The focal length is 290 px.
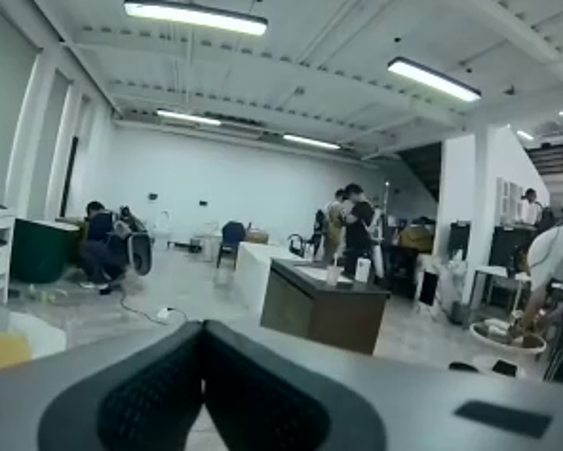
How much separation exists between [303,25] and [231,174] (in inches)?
103.74

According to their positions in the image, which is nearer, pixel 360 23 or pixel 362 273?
pixel 362 273

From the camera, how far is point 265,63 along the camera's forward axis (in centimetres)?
309.5

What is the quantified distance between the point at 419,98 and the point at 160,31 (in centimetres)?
345.0

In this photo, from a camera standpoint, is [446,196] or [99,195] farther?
[446,196]

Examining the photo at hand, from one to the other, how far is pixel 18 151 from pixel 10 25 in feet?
4.377

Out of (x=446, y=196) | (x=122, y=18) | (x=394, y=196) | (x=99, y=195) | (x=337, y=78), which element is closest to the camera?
(x=122, y=18)

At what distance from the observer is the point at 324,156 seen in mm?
4961

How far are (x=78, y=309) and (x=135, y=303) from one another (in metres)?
0.595

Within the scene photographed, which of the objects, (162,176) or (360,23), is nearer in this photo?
(360,23)

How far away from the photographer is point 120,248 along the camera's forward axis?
257.2 centimetres

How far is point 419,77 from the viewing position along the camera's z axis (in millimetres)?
2529

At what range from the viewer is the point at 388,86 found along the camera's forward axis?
350.0 centimetres

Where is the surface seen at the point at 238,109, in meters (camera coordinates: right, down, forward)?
(-0.622, -1.832, 4.272)

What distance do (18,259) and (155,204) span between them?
2.453 m

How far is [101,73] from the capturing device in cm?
328.7

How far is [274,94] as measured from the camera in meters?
4.071

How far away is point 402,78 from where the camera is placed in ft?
10.607

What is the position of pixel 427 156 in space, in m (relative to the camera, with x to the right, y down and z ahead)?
(2.745, -1.188, 5.253)

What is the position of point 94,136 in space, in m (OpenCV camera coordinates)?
(-2.781, -1.325, 3.550)

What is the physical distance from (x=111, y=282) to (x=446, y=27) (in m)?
4.062

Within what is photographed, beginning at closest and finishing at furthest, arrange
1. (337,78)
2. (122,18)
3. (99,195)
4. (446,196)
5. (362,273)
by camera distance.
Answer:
(362,273) < (122,18) < (337,78) < (99,195) < (446,196)

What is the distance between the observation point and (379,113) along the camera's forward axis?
440.3 centimetres
